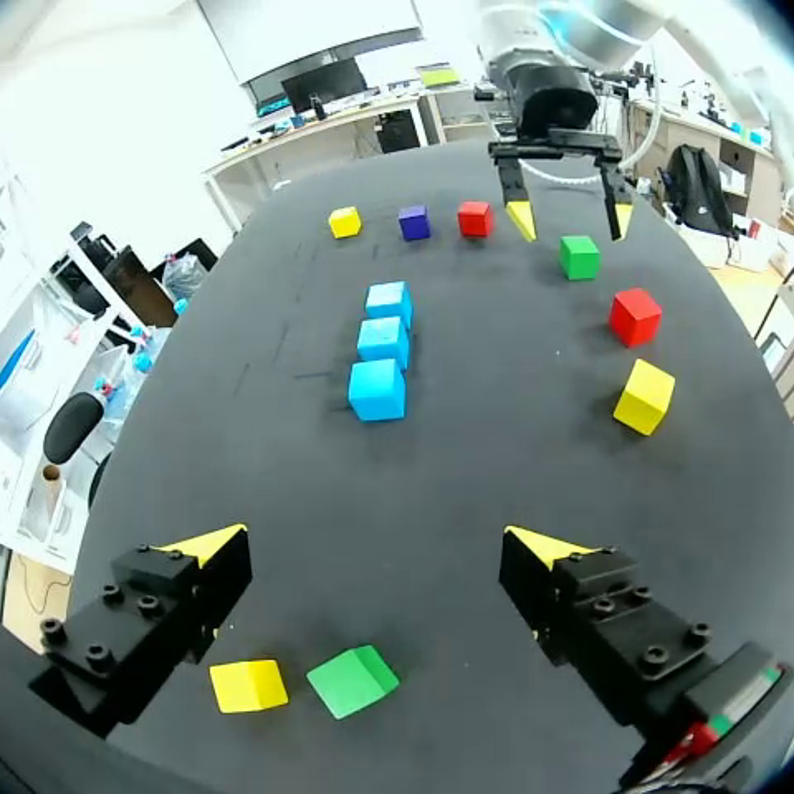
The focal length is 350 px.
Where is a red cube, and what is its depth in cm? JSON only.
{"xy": [634, 310], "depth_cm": 19.2}
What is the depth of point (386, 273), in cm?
34.1
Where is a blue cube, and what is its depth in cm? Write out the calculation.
Location: (377, 381)
Endpoints: (376, 361), (376, 419)
Size in pixels = 419 - 361 = 58 px
True size ≈ 3.9 cm
Depth = focal length * true size / size in pixels = 350 * 3.9 / 58 = 23.5 cm
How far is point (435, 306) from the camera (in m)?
0.29
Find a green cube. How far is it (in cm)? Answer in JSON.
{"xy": [579, 255], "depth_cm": 24.1}
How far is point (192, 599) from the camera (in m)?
0.06
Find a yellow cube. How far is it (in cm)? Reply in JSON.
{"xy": [642, 406], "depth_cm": 16.1}
